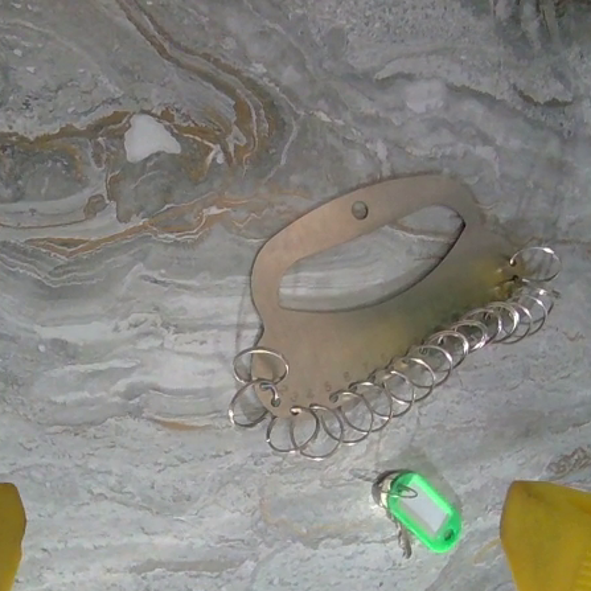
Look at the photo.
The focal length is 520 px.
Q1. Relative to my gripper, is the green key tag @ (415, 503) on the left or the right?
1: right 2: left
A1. 1

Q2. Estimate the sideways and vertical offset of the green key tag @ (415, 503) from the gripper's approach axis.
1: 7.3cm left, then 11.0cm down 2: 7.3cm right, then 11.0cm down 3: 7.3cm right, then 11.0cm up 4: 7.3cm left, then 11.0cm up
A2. 2

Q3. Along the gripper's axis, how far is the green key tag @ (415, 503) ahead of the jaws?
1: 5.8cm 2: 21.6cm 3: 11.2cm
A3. 3

